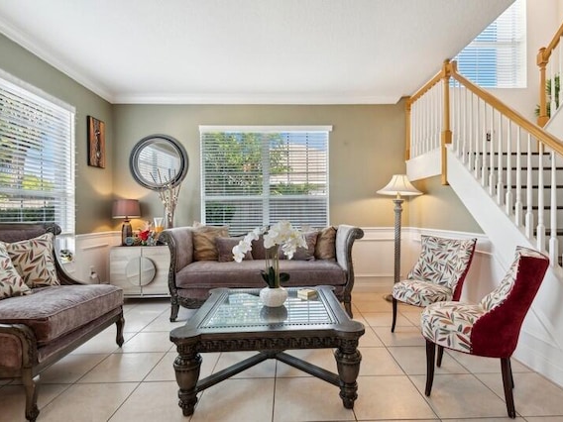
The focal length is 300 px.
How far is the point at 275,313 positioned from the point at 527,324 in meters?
1.80

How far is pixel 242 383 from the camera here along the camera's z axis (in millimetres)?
1903

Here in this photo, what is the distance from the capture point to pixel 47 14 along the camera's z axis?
95.1 inches

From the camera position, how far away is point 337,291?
9.84ft

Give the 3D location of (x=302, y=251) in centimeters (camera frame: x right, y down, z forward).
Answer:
(24, 45, 338)

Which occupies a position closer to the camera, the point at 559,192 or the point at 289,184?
the point at 559,192

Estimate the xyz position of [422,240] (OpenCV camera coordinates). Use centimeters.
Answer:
(139, 29, 293)

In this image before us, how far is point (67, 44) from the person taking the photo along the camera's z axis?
9.33ft

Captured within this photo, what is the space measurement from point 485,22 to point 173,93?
3.43 meters

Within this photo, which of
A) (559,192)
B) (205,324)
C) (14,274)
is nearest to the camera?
(205,324)

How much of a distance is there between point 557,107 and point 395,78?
161 cm

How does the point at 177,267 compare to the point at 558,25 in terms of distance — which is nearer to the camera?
the point at 177,267

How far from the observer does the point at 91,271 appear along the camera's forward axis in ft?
11.8

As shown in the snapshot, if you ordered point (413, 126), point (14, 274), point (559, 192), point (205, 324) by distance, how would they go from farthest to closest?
point (413, 126) → point (559, 192) → point (14, 274) → point (205, 324)

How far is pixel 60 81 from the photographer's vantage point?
3.23 m

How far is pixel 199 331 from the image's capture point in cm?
157

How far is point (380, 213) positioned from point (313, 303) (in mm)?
2372

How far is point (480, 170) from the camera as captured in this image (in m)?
2.70

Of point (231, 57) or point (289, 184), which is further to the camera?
point (289, 184)

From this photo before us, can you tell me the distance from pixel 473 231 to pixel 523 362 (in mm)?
1093

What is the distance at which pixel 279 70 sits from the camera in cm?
333

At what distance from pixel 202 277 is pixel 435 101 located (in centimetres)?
320

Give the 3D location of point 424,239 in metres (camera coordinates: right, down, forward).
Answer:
(1.40, 0.27, 2.91)
